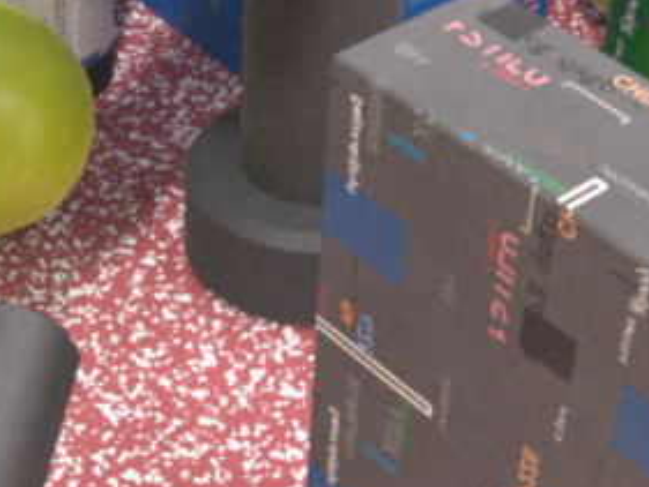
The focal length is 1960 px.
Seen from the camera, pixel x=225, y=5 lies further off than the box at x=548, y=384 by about 281 millimeters.
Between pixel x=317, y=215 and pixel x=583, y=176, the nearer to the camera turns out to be pixel x=583, y=176.
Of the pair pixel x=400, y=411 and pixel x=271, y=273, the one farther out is pixel x=271, y=273.
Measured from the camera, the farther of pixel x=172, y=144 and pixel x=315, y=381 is pixel x=172, y=144.
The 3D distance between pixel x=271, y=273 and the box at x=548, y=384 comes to 193 millimeters.
